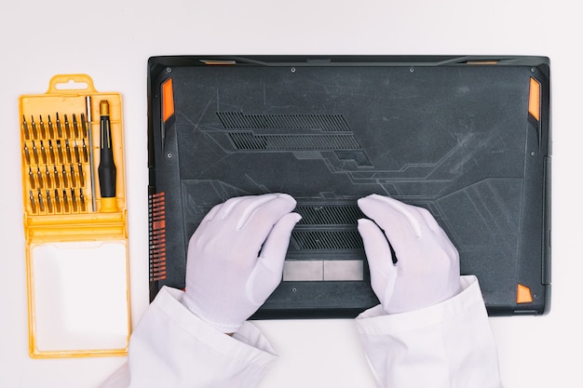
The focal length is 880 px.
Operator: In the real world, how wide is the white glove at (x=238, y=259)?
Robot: 3.5 in
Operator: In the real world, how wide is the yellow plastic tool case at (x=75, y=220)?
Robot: 3.8 in
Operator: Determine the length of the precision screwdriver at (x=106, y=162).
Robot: 4.2 in
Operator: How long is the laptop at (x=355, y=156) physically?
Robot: 15.2 in
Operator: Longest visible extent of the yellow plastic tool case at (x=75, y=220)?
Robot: 10.7 in
